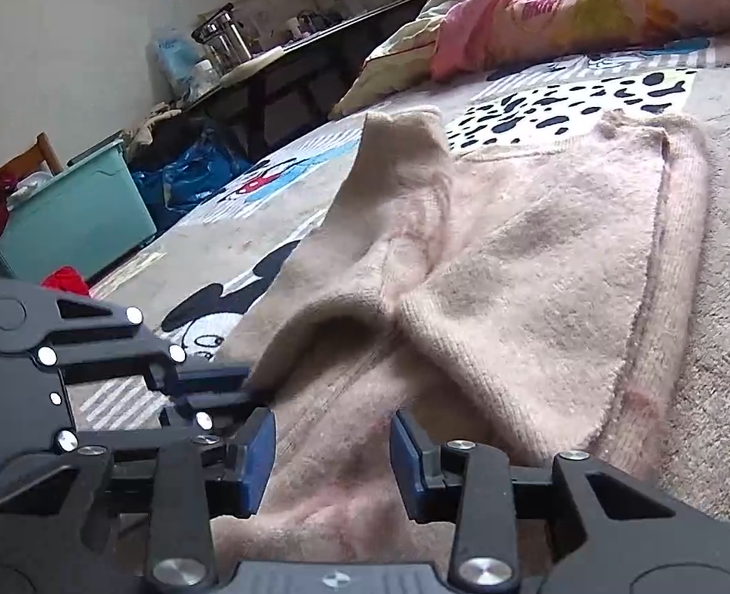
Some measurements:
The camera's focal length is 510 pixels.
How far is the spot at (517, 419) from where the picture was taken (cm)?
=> Depth: 13.8 cm.
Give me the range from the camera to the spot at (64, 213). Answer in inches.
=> 46.8 in.
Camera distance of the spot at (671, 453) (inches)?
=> About 5.3 in from the camera.
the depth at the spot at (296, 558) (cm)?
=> Estimated at 13.7 cm.
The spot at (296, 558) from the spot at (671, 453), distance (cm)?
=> They're about 11.8 cm apart.
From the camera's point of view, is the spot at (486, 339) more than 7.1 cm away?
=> Yes
